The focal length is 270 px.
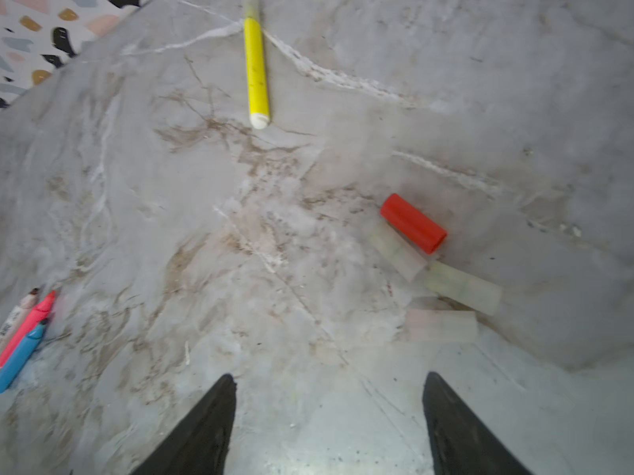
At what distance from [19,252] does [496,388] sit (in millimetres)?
571

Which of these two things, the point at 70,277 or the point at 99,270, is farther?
the point at 70,277

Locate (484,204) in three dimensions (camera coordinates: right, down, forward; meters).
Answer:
(0.095, -0.018, 0.147)

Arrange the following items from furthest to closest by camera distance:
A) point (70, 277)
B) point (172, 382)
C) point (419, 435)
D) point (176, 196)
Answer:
point (70, 277) > point (176, 196) > point (172, 382) > point (419, 435)

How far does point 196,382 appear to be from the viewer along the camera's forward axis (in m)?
0.221

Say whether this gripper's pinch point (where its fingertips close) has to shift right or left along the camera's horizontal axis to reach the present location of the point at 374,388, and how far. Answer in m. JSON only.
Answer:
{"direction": "right", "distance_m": 0.031}

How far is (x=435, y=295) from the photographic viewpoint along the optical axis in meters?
0.152

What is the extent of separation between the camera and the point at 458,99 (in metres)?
0.162

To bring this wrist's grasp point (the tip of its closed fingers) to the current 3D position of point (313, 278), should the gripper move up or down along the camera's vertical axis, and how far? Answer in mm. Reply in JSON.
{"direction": "up", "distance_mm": 22}

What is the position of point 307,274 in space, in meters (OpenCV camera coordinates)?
(-0.006, 0.025, 0.191)

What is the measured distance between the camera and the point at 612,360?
11.5 cm

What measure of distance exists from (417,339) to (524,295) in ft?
0.195

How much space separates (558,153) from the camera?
13.5 centimetres

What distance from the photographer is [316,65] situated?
21.5cm

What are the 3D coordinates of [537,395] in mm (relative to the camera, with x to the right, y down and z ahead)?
(108, 72, 125)

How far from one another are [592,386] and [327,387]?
13.4 cm

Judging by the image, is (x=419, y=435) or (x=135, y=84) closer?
(x=419, y=435)

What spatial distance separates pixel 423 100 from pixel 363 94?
0.145ft

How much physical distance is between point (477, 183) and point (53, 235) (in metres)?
0.479

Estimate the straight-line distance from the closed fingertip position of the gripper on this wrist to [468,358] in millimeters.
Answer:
91

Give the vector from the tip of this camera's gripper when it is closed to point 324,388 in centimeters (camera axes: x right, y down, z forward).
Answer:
(0.2, 4.2, 7.8)

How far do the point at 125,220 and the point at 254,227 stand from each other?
0.174 m

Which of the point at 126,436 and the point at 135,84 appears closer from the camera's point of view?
the point at 126,436

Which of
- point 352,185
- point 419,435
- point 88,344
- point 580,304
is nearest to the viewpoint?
point 580,304

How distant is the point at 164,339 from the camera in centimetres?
24.3

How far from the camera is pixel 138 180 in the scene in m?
0.297

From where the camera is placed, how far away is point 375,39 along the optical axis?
7.67 inches
